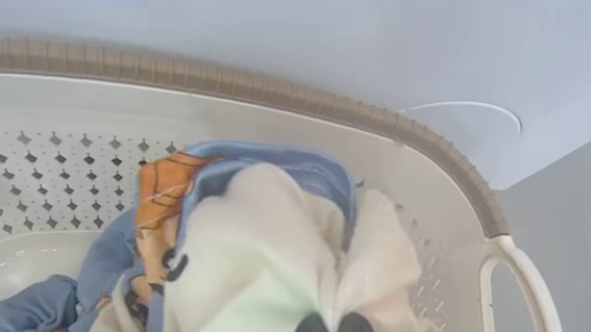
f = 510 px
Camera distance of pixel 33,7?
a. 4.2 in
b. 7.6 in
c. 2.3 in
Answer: b. 7.6 in
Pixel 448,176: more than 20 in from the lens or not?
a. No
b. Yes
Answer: a. No
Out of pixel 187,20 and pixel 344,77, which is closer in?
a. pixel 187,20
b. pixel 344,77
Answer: a. pixel 187,20
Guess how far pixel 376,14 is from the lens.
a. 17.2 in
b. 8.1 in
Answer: b. 8.1 in
